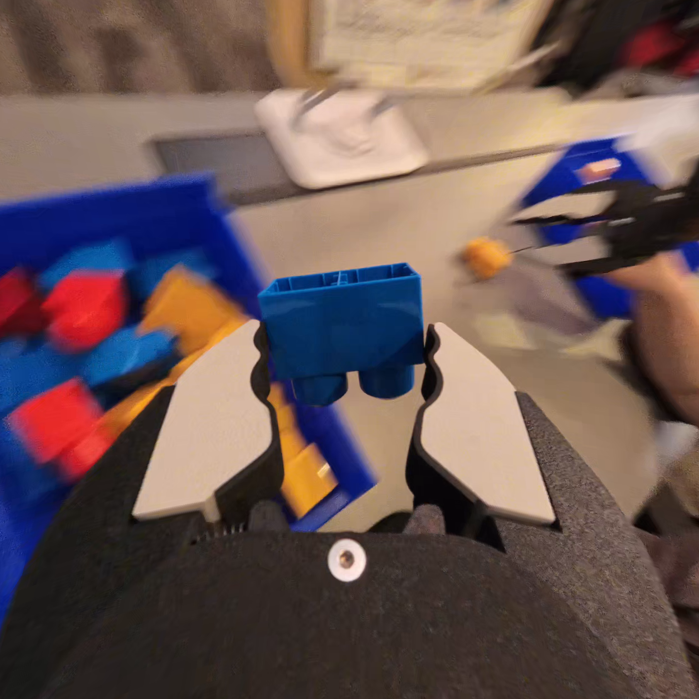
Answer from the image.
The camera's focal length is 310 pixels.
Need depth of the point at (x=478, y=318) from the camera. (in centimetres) Around 44.4 cm.
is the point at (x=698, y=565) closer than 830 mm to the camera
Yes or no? Yes.
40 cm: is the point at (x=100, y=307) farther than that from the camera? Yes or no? No.
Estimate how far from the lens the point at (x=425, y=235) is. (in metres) Around 0.463 m.
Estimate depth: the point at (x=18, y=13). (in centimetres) Around 118.2 cm.
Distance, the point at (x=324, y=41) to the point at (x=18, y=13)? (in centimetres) Around 187.6 cm.
